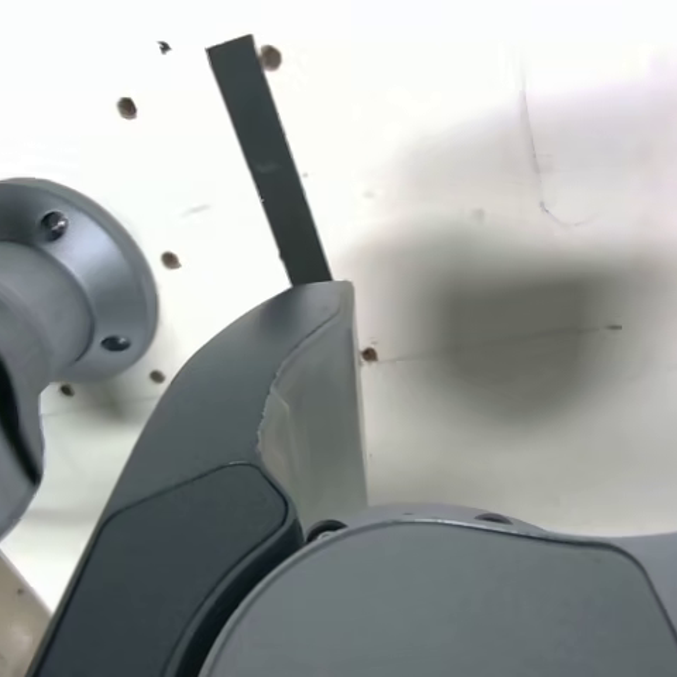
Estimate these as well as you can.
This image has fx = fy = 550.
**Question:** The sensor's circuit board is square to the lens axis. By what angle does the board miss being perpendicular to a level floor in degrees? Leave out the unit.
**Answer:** 58

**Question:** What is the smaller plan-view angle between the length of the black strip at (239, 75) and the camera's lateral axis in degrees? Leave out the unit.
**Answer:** 73

